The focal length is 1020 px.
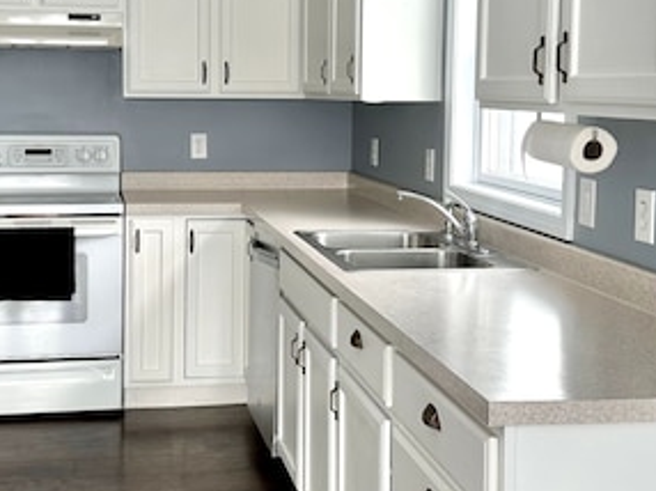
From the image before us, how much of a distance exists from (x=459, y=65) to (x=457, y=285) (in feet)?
4.14

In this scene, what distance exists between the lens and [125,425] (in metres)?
4.15

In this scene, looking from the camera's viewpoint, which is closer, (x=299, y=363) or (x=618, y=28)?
(x=618, y=28)

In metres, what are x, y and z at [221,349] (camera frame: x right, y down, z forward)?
(-0.46, 0.44, 4.37)

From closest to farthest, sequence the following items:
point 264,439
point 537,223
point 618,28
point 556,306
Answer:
point 618,28 → point 556,306 → point 537,223 → point 264,439

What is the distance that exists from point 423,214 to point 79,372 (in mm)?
1566

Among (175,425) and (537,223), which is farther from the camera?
(175,425)

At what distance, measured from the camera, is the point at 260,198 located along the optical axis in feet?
14.7

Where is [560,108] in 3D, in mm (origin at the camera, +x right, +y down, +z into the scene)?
(463, -275, 2064)

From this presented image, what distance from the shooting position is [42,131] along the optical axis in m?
4.62

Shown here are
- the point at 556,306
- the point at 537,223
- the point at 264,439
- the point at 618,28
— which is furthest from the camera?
the point at 264,439

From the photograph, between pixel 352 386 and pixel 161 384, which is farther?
pixel 161 384

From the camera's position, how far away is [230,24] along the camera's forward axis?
4479 mm

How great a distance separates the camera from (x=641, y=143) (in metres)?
2.33

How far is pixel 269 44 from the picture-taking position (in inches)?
179

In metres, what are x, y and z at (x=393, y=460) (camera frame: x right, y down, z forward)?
(0.14, 0.46, 2.24)

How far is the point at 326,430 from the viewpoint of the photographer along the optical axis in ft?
9.23

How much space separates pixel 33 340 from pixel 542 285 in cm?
235

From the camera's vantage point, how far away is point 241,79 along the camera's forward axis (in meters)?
4.53

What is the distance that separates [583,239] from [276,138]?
2.54 m

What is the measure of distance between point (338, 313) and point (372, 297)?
1.05 ft

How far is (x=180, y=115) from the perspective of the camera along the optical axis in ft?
15.7

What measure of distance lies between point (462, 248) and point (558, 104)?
1110 mm
